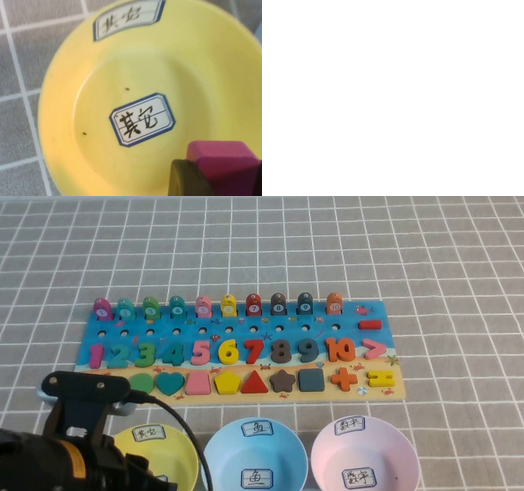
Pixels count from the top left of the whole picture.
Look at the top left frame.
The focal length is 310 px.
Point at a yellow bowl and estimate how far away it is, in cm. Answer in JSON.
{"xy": [96, 162], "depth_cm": 18.1}
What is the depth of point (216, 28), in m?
0.16
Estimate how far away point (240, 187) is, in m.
0.11
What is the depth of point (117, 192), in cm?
17.8
